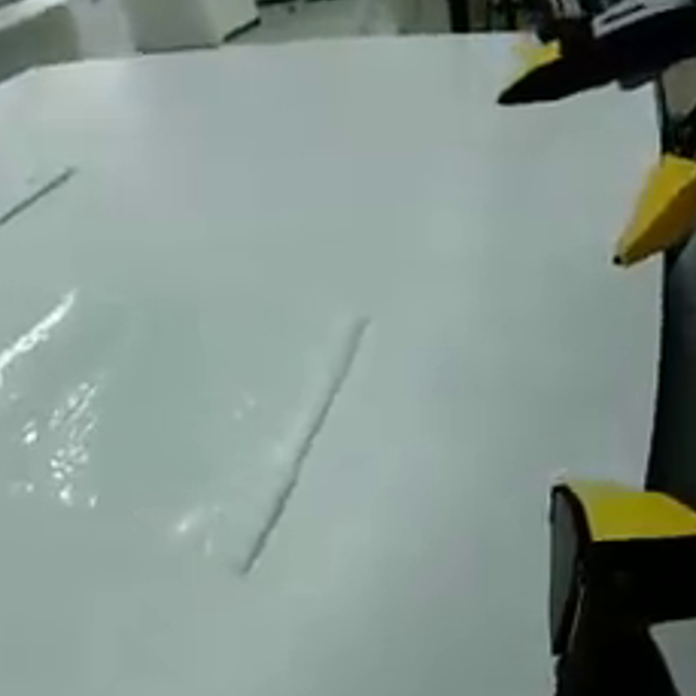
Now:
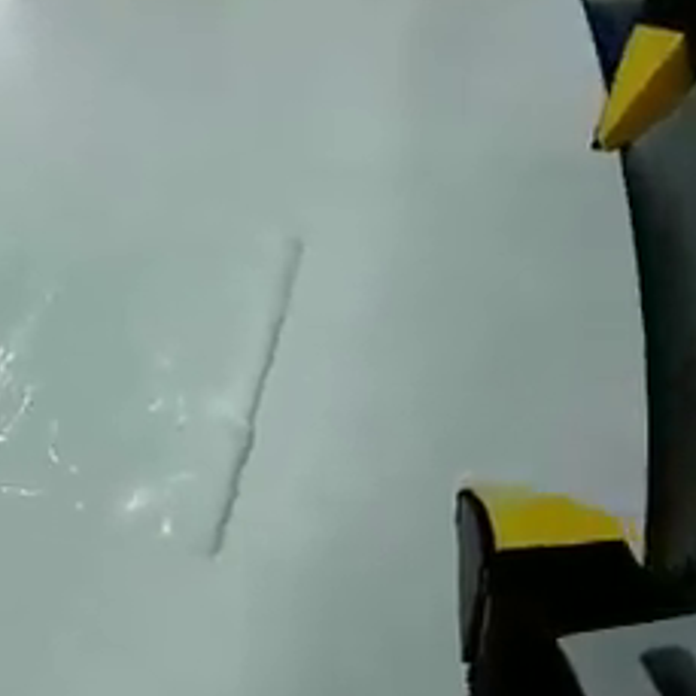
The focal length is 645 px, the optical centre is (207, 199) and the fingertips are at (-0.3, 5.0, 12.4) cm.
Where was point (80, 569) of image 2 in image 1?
[126, 576]
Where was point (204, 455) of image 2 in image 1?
[251, 491]
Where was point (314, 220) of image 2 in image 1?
[382, 304]
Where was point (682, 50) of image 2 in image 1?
out of view
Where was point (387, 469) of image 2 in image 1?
[425, 518]
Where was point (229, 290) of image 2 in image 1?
[296, 356]
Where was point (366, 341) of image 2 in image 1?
[410, 412]
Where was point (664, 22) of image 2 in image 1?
[687, 153]
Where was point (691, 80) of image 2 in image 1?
out of view
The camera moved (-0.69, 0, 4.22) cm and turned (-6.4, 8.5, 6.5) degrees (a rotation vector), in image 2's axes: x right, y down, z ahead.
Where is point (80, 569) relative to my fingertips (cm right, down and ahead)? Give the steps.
Match in image 1: (126, 576)
Lens distortion: too large to triangulate
Depth: about 21.2 cm
Right of the camera: about -4.8 cm
Down from the camera: about 14.0 cm
From the fingertips = (right, down, depth) - fingertips = (-4.8, 14.0, 21.2) - (-0.3, 5.0, 12.4) = (-4.5, 9.0, 8.8) cm
Between the fingers? no
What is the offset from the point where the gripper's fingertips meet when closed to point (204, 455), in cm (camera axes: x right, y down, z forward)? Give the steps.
Match in image 1: (251, 491)
Lens distortion: too large to triangulate
Depth: about 24.3 cm
Right of the camera: about -0.1 cm
Down from the camera: about 10.2 cm
From the fingertips = (right, down, depth) - fingertips = (-0.1, 10.2, 24.3) - (-0.3, 5.0, 12.4) = (0.2, 5.2, 11.9) cm
Between the fingers? no
